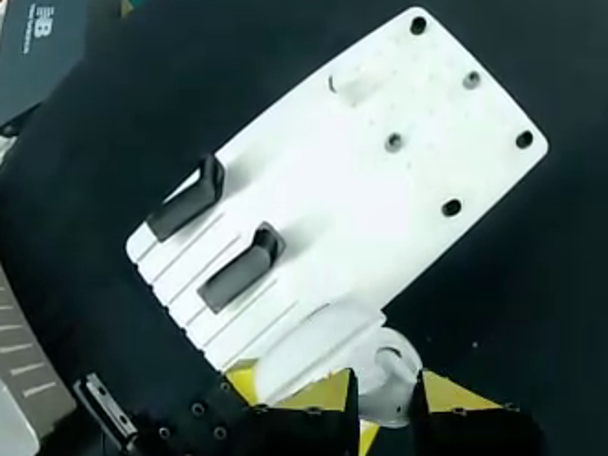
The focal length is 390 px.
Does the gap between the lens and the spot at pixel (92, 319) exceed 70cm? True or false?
False
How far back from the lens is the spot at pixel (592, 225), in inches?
Its depth is about 9.8in.
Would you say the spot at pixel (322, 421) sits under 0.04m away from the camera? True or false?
False
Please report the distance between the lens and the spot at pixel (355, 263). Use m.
Estimated at 0.259m.
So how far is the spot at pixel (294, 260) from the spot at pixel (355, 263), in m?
It's about 0.041m.
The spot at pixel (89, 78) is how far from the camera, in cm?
About 30.5cm.
